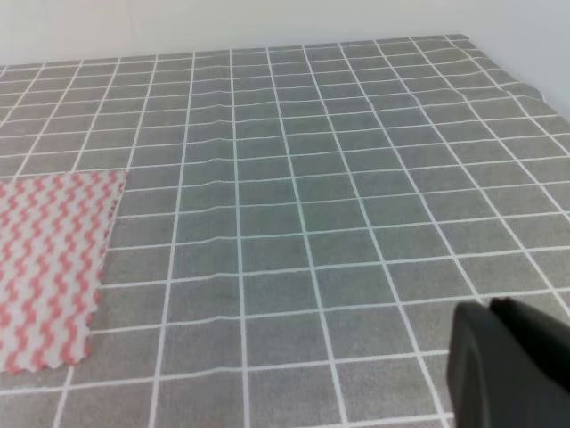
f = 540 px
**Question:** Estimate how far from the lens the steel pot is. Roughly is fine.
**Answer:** I don't see a steel pot.

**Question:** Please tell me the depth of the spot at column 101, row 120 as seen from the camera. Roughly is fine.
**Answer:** The depth is 53 cm.

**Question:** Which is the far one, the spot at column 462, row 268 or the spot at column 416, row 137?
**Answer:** The spot at column 416, row 137 is further away.

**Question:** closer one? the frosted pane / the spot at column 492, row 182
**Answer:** I don't see any frosted pane in this image.

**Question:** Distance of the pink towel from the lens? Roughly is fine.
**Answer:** I'd estimate 36 cm.

